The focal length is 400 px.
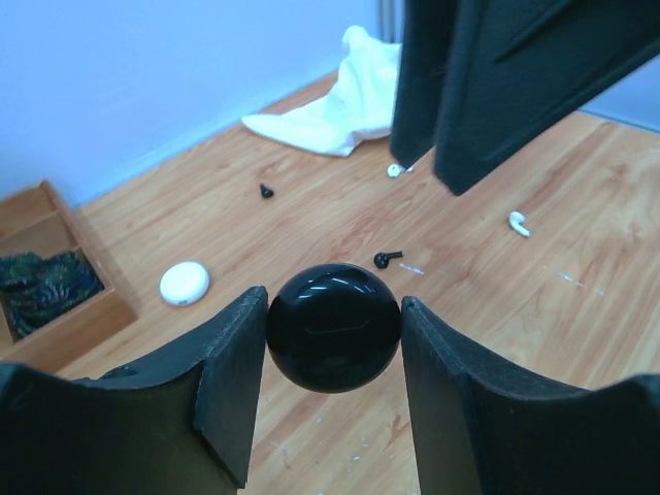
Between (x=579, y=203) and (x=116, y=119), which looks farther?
(x=116, y=119)

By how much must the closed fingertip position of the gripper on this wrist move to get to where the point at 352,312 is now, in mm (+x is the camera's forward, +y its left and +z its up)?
(-15, -6, -2)

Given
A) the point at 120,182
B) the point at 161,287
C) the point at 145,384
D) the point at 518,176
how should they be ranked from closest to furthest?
the point at 145,384 < the point at 161,287 < the point at 518,176 < the point at 120,182

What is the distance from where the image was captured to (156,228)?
49.6 centimetres

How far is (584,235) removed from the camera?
40.8 cm

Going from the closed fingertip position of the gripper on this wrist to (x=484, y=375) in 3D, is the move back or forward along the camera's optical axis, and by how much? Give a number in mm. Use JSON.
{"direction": "back", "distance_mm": 75}

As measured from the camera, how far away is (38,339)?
0.341m

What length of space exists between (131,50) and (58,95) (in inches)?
4.30

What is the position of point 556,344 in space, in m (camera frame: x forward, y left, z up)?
(0.332, -0.183, -0.078)

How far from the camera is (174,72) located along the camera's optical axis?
58.2 cm

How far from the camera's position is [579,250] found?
0.396 m

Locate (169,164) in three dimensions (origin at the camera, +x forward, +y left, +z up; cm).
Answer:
(59.4, 24.7, 12.8)

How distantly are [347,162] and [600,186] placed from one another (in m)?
0.305

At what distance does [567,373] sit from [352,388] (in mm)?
252

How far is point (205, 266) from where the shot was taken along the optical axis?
1.449 feet

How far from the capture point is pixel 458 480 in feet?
0.253

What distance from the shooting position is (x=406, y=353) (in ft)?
0.442

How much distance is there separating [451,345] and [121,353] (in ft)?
1.220

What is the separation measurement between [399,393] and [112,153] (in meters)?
0.521

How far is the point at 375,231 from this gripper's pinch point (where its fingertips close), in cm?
30.5

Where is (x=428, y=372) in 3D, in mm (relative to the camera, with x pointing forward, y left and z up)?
(102, -23, -31)

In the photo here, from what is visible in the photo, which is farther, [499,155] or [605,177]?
[605,177]

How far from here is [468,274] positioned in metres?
0.392

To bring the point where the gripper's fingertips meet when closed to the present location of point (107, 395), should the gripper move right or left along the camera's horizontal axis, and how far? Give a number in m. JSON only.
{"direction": "left", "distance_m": 0.025}

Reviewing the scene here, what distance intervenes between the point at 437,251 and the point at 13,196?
0.518 meters

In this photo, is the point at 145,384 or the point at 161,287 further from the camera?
the point at 161,287

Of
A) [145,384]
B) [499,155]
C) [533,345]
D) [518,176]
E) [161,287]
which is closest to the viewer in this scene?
[145,384]
